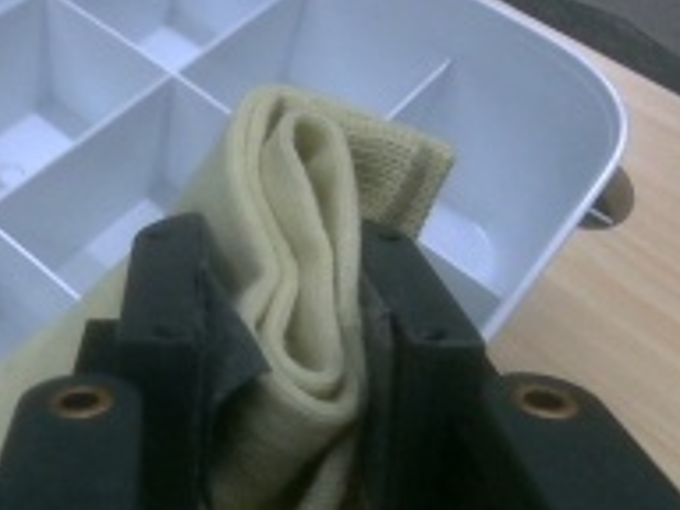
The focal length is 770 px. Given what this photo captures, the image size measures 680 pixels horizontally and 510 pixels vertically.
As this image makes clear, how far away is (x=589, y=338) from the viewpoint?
0.29 m

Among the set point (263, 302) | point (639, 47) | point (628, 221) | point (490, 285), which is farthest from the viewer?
point (639, 47)

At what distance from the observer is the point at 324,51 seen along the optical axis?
0.989ft

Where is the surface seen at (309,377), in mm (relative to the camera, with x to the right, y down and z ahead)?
(-4, 13, 83)

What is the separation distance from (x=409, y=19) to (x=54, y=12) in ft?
0.41

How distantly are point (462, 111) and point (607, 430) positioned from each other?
0.23 m

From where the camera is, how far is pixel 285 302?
0.286 feet

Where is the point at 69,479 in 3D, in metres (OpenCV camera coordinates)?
(-0.020, 0.017, 0.056)

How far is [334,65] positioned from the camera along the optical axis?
303 mm

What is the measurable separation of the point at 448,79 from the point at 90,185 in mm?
131

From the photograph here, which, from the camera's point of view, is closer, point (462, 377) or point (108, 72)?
point (462, 377)

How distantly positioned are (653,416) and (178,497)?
24.3 centimetres

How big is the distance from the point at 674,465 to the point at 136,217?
0.648ft

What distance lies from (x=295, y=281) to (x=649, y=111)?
0.32 meters

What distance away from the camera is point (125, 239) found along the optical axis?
269 mm

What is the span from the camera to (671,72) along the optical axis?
4.769 feet

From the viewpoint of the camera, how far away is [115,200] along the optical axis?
0.853 ft

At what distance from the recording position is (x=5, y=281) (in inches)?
8.55

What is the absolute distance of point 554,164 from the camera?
274 mm

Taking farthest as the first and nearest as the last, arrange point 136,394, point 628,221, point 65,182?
point 628,221 > point 65,182 > point 136,394

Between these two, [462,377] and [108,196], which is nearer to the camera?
[462,377]

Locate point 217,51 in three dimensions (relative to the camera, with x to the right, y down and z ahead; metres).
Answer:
(-0.043, -0.071, 0.263)

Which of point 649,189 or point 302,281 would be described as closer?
point 302,281
